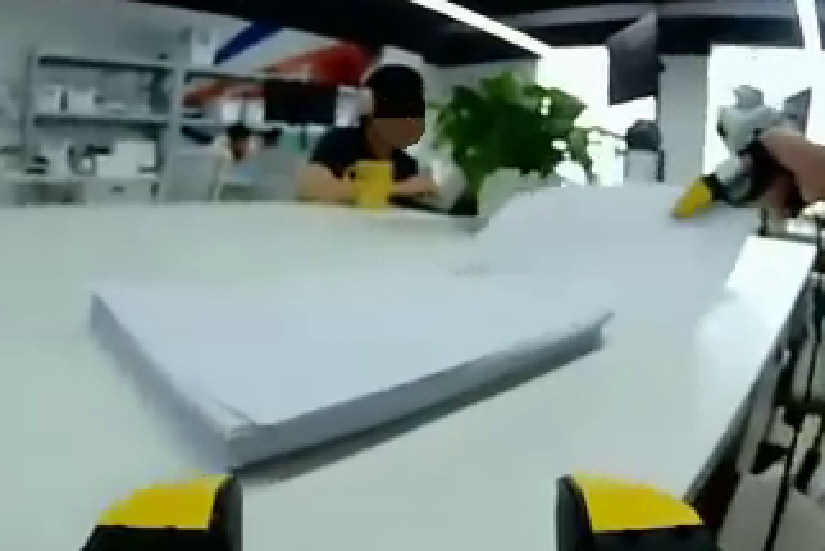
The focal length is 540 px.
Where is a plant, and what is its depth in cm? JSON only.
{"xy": [506, 121], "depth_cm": 94.3}
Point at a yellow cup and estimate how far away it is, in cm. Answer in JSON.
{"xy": [375, 178], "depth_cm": 137.3}
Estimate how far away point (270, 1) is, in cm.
530.6
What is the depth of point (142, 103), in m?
4.875
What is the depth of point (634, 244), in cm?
53.3
